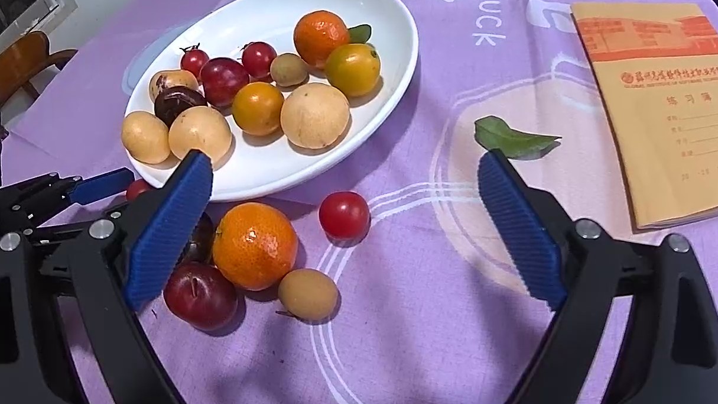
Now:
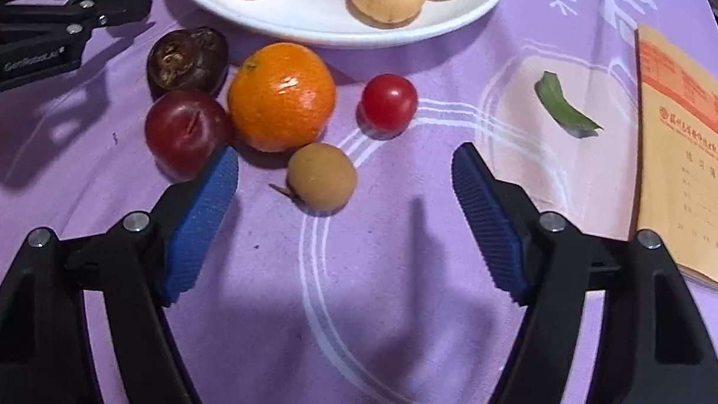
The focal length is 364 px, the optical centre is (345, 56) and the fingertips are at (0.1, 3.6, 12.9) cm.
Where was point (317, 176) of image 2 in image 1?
[299, 297]
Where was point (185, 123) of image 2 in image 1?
[190, 289]
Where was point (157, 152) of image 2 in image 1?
[180, 316]
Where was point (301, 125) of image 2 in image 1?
[269, 265]
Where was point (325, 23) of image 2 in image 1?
[276, 169]
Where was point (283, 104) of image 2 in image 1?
[248, 255]
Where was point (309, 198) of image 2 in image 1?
[303, 314]
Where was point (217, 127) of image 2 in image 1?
[213, 285]
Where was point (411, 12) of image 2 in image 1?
[338, 129]
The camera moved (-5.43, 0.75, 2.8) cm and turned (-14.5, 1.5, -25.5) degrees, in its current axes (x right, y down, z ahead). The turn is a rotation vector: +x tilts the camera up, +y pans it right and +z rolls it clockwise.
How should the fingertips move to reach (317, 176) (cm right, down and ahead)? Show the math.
Match in image 1: (299, 297)
Lens distortion: too large to triangulate
Estimated depth ≈ 13.9 cm
Right of the camera ≈ -1.1 cm
Down from the camera ≈ 4.8 cm
From the fingertips = (right, down, depth) - fingertips = (-1.1, 4.8, 13.9) - (0.1, 3.6, 12.9) = (-1.2, 1.2, 1.0) cm
Would closing now pinch that exact spot? maybe
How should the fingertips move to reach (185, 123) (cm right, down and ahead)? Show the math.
Match in image 1: (190, 289)
Lens distortion: too large to triangulate
Estimated depth ≈ 13.3 cm
Right of the camera ≈ -6.3 cm
Down from the camera ≈ 2.6 cm
From the fingertips = (right, down, depth) - fingertips = (-6.3, 2.6, 13.3) - (0.1, 3.6, 12.9) = (-6.4, -1.0, 0.4) cm
Would closing now pinch that exact spot? no
